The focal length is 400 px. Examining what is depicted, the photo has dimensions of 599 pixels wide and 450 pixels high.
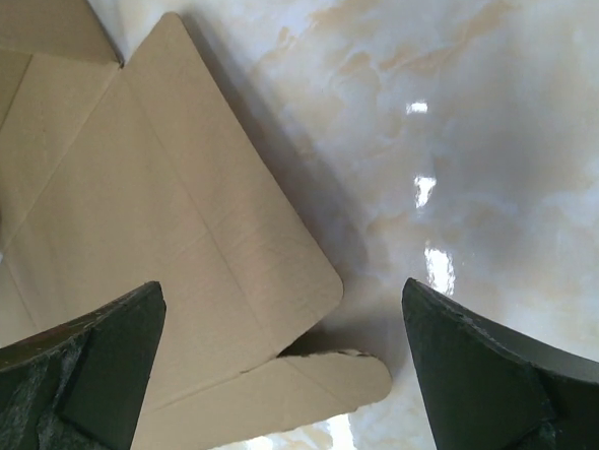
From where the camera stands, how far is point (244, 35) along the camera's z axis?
0.19 m

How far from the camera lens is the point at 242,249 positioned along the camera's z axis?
19.8 cm

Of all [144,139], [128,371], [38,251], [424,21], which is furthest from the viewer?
[38,251]

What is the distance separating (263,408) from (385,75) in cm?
20.2

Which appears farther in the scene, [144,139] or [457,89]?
[144,139]

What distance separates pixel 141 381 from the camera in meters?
0.12

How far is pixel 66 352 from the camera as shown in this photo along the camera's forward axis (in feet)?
0.26

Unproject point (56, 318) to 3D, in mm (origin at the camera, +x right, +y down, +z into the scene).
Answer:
(-205, 79, 329)

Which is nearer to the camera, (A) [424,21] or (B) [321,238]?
(A) [424,21]

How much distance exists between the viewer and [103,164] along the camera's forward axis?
0.25 meters

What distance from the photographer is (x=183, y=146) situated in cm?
20.6

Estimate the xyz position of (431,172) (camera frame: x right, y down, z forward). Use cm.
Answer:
(5.5, -2.2, 16.5)

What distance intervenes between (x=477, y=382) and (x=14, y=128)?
1.110 feet

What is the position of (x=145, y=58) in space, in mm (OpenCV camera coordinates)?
(-80, -86, 205)

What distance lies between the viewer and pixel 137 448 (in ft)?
1.12

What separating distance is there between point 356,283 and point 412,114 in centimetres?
8.4

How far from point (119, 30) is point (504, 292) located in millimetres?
235

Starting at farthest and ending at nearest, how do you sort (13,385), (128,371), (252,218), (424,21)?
(252,218), (424,21), (128,371), (13,385)

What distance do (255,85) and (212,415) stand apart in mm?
217

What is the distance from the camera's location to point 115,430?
0.10 m

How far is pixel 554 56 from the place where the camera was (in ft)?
0.44

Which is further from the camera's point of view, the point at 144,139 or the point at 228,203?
the point at 144,139

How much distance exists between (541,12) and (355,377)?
0.17 m
